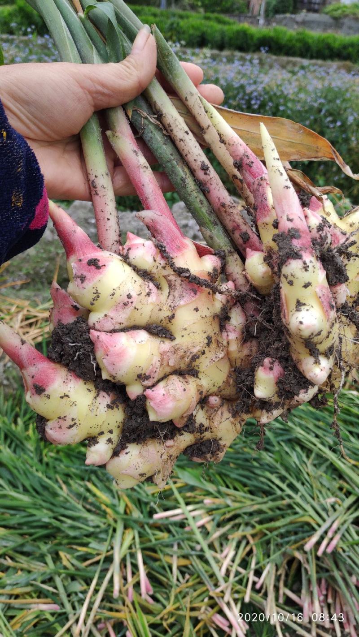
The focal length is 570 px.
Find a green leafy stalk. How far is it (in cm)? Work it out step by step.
Location: (178, 168)
Edge pixels: (84, 0), (245, 288)
Apparent size = sqrt((245 - 84)^2 + (288 - 0)^2) = 330 px
Physical size ≈ 20.0 cm
Depth = focal length * physical size / apparent size = 570 * 20.0 / 330 = 34.5 cm
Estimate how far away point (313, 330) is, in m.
0.279
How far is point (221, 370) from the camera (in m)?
0.327
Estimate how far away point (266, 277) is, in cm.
31.3
